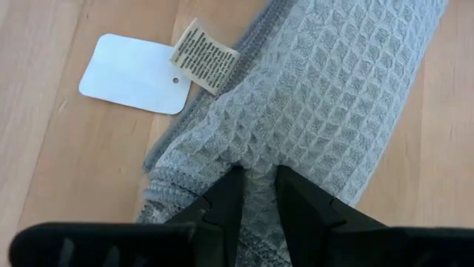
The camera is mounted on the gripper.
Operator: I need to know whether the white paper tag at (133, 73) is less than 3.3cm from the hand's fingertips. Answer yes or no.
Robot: No.
